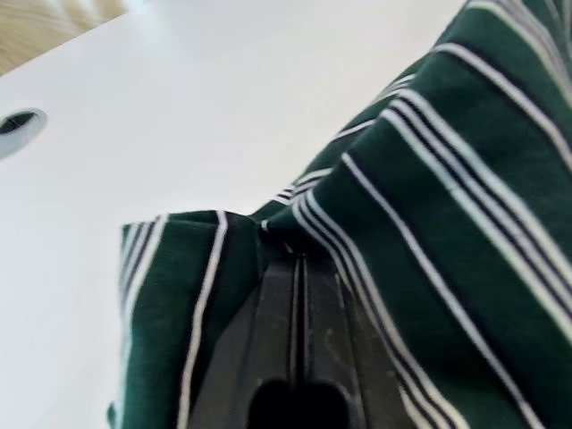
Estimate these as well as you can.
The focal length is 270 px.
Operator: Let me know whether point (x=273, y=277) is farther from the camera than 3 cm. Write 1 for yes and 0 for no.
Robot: 1
